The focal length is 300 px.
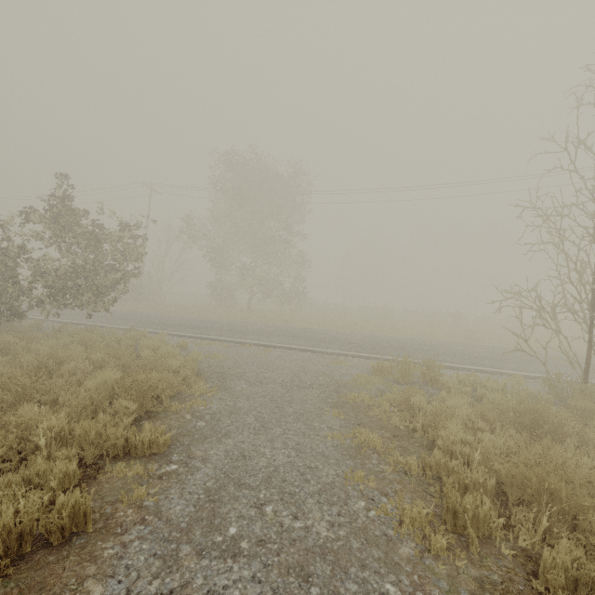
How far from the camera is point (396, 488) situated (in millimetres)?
3639

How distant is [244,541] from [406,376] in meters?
6.20

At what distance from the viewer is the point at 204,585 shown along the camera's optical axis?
2465mm

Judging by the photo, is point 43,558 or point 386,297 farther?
point 386,297

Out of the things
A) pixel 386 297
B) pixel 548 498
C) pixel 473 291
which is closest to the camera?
pixel 548 498

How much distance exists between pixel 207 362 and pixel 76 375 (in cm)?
334

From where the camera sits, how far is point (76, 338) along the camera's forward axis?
31.7 feet

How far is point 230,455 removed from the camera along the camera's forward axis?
4426 millimetres

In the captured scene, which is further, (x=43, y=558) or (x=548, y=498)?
(x=548, y=498)

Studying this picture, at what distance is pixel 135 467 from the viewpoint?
3.85m

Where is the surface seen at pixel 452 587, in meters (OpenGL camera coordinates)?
(1.35, -2.52, -2.59)

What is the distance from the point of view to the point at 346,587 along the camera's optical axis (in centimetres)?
253

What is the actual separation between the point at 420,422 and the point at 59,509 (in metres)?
5.33

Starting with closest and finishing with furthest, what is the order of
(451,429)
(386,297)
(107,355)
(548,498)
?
1. (548,498)
2. (451,429)
3. (107,355)
4. (386,297)

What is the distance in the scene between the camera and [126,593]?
92.7 inches

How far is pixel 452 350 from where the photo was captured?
508 inches

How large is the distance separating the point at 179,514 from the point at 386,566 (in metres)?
2.14

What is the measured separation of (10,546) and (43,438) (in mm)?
1749

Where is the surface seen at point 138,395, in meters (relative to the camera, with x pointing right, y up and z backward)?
(-2.92, -1.80, -5.45)

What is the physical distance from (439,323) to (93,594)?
90.7ft

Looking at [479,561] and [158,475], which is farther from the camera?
[158,475]
